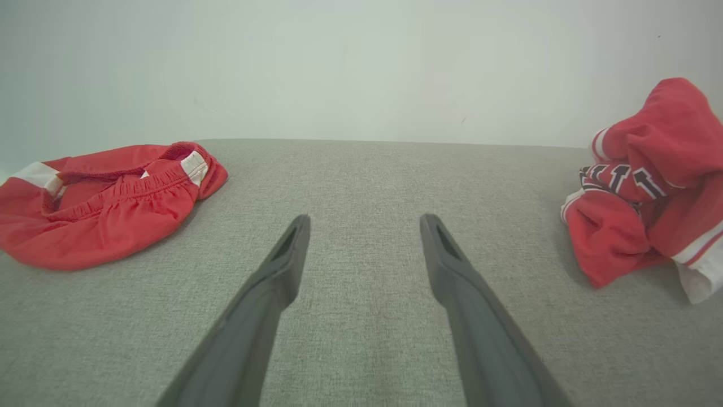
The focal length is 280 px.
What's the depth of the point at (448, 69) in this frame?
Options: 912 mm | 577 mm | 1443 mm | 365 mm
577 mm
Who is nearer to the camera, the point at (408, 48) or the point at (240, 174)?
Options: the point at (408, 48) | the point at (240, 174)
the point at (240, 174)
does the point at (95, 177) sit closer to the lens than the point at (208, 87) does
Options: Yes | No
Yes
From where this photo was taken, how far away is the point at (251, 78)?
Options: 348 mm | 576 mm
576 mm
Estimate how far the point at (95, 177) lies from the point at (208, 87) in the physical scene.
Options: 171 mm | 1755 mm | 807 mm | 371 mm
371 mm
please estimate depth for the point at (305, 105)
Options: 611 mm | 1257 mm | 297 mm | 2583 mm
611 mm
